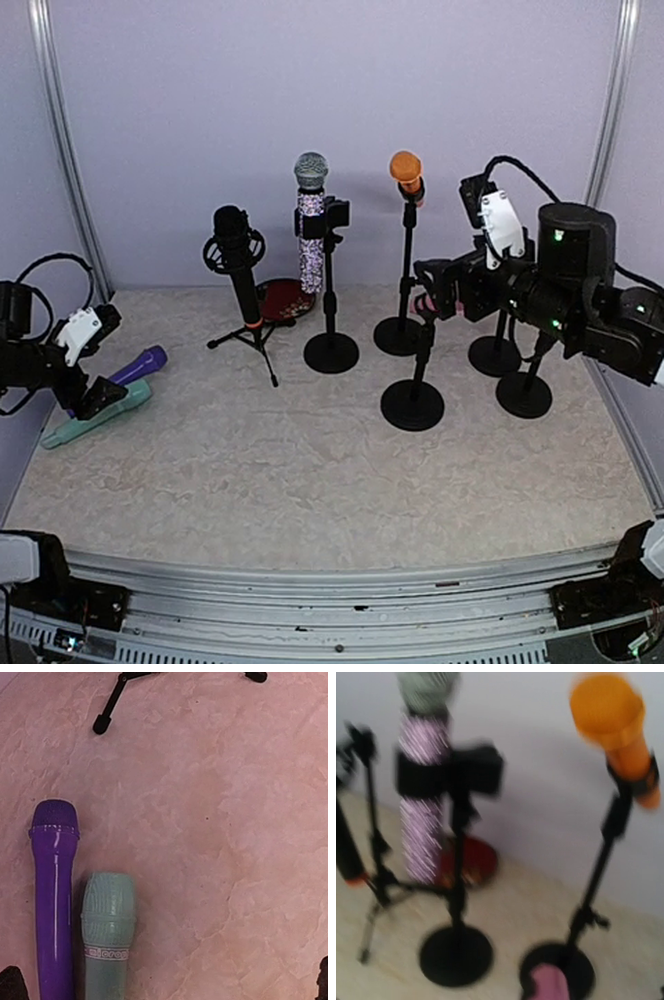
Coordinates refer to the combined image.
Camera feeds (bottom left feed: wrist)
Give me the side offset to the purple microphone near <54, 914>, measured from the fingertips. 9.8 centimeters left
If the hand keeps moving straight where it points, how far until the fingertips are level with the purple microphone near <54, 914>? about 15.0 centimeters
